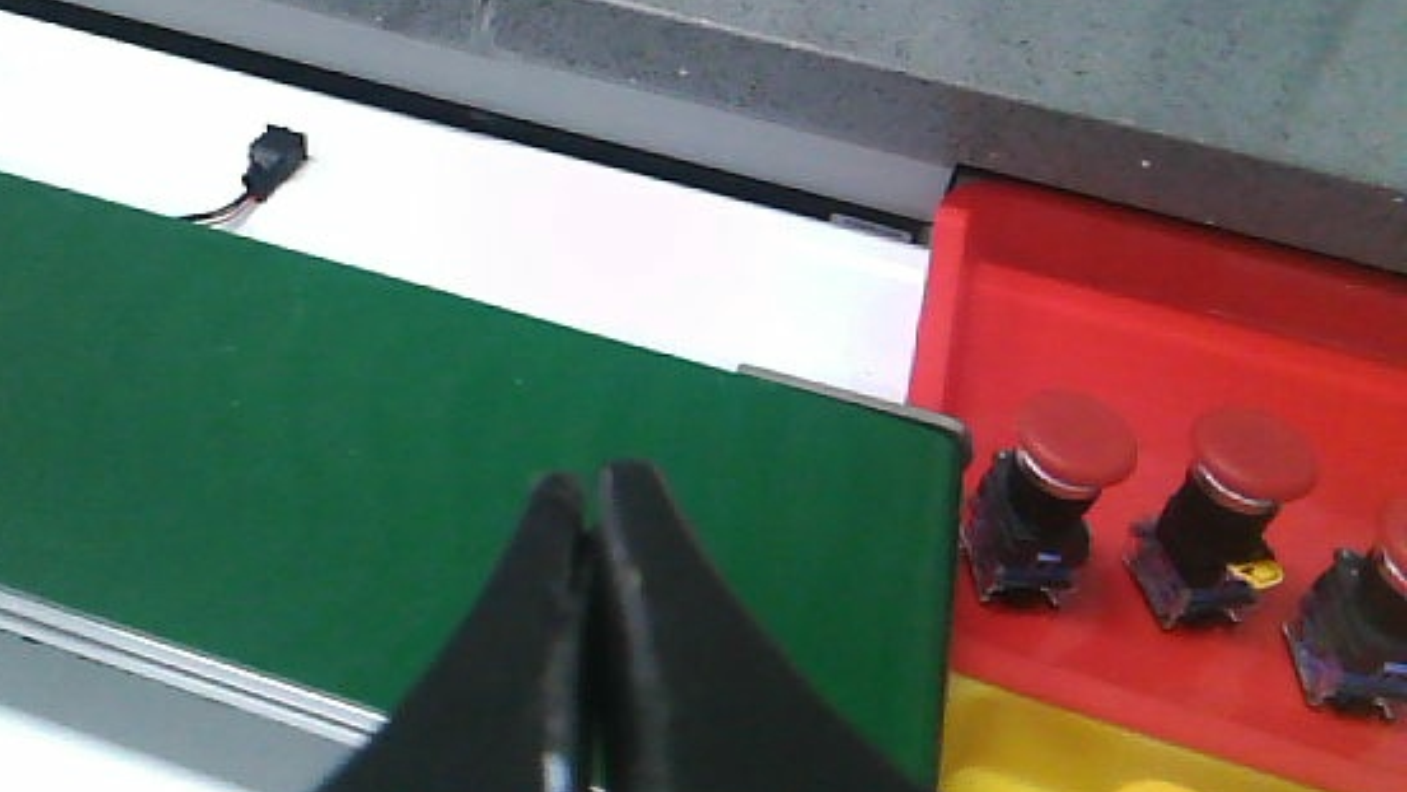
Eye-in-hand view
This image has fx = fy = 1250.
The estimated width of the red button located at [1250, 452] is 0.036 m.
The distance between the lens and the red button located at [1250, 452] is 0.400 m.
